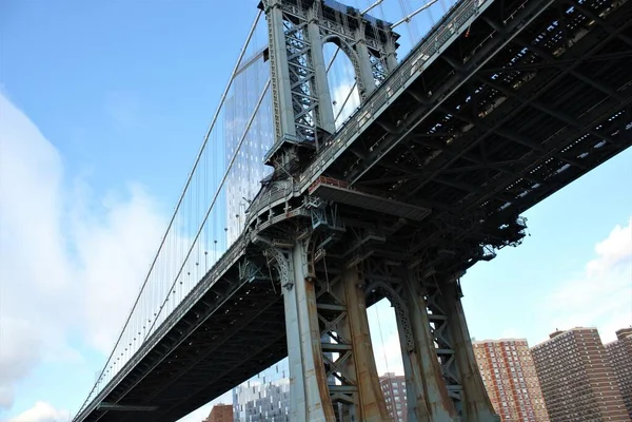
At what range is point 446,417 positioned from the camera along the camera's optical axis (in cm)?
3000

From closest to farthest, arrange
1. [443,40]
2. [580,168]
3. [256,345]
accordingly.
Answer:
[443,40], [580,168], [256,345]

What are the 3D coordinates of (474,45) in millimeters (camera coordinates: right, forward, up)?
(5805, 21250, 6037)

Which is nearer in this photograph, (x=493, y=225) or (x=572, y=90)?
(x=572, y=90)

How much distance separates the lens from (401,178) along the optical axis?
92.0 ft

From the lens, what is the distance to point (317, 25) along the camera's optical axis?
36.5 metres

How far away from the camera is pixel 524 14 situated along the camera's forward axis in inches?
772

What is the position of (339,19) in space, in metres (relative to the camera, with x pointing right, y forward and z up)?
(1.59, 38.81, 12.79)

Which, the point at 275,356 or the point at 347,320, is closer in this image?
the point at 347,320

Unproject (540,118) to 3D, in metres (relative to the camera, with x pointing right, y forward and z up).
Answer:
(10.08, 26.02, 4.13)

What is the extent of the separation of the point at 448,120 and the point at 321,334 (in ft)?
42.7

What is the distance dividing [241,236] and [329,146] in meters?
9.47

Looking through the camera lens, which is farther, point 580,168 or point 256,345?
point 256,345

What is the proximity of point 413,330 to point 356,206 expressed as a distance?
28.8 feet

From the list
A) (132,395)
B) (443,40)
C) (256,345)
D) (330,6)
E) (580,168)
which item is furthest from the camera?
(132,395)

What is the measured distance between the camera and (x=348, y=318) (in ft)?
102

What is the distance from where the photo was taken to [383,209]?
2931cm

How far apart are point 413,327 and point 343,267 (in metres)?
5.38

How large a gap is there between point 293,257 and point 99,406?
5681 cm

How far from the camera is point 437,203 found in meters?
31.4

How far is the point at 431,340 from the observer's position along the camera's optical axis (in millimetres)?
32781

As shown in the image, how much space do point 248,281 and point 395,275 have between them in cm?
918

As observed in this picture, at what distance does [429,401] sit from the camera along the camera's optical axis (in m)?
31.2
